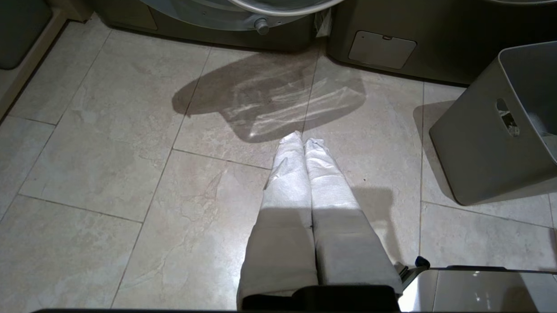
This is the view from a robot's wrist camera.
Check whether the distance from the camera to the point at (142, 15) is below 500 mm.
No.
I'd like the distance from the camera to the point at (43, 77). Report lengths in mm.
Approximately 857 mm.
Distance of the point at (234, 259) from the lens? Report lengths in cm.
Somewhere near 67.6 cm.
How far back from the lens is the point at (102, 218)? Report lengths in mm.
That's 703 mm.
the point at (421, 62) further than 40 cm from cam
Yes.
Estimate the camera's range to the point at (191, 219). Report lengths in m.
0.708 m or so.
